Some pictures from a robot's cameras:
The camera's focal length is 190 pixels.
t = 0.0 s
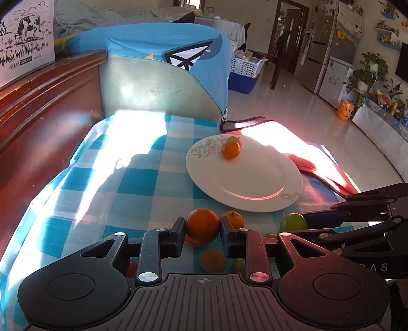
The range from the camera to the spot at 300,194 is 0.30 metres.
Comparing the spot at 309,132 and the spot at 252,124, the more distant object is the spot at 309,132.
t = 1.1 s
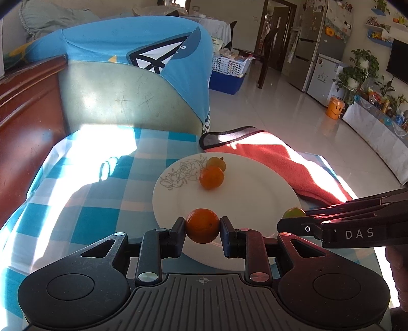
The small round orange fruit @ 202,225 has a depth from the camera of 0.13 metres.
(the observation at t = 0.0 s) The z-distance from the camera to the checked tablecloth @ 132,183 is 0.27 metres.
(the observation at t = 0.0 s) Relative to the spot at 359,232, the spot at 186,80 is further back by 0.30 metres.
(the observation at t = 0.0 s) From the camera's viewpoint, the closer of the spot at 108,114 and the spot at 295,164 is the spot at 295,164.
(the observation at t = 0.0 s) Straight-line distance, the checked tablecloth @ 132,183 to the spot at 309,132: 1.49 metres.
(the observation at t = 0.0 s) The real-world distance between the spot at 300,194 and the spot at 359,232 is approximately 0.21 metres.
